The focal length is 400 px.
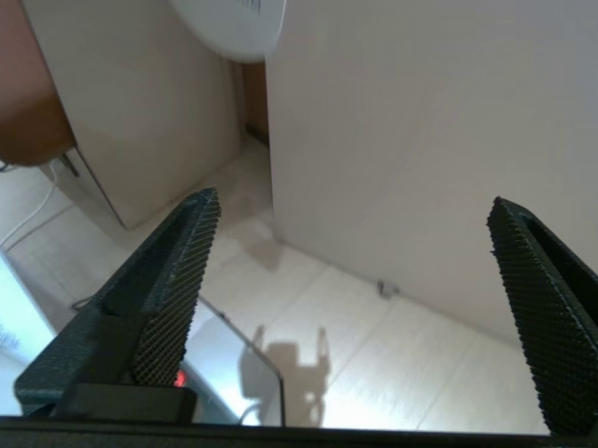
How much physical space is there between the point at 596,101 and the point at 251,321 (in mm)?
760

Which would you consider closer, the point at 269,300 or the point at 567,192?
the point at 567,192

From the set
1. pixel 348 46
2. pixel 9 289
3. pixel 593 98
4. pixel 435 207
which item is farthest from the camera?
pixel 435 207

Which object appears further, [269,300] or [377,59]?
[269,300]

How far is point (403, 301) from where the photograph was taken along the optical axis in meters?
0.948

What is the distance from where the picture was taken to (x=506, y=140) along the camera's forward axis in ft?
1.749

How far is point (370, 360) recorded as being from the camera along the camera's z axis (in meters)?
0.871

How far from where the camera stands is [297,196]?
0.871 m

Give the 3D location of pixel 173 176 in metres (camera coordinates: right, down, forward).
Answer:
(-0.345, -0.131, 1.124)

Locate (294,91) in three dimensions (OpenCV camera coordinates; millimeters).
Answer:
(-7, -220, 667)

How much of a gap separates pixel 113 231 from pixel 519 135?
100.1cm

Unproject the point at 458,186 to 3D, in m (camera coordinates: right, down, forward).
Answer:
(0.256, -0.060, 0.635)

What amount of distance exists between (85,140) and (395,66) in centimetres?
66.8

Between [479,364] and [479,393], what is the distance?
0.202ft

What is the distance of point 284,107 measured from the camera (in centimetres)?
70.8

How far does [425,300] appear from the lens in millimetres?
927

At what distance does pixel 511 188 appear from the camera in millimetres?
587

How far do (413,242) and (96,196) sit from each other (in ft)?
2.702

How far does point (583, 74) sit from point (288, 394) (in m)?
0.740

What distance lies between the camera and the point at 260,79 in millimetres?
1087

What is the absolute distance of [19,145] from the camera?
2.594ft

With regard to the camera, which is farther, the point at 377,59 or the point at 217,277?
the point at 217,277

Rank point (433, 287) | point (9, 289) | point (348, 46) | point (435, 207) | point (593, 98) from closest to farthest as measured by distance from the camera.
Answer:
point (9, 289) → point (593, 98) → point (348, 46) → point (435, 207) → point (433, 287)
